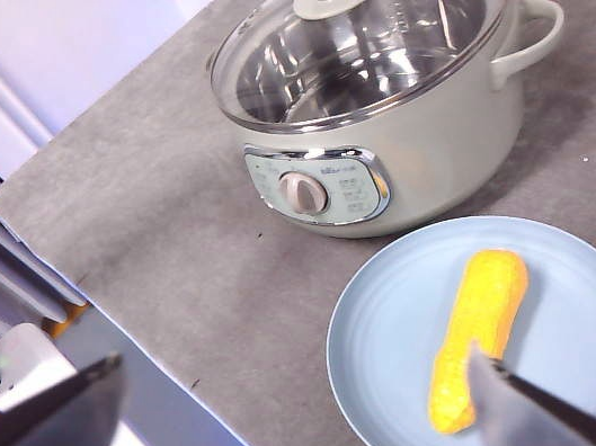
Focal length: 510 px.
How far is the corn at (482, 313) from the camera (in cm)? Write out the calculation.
Physical size ≈ 12.7 cm
Edge pixels: (442, 431), (505, 250)
Size in the image = √((505 − 442)² + (431 − 250)²) = 192 px
Depth = focal length × physical size ÷ size in the image = 510 × 12.7 ÷ 192 = 33.7 cm
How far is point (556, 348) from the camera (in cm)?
32.8
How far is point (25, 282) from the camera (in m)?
1.502
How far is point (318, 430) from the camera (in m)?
0.357
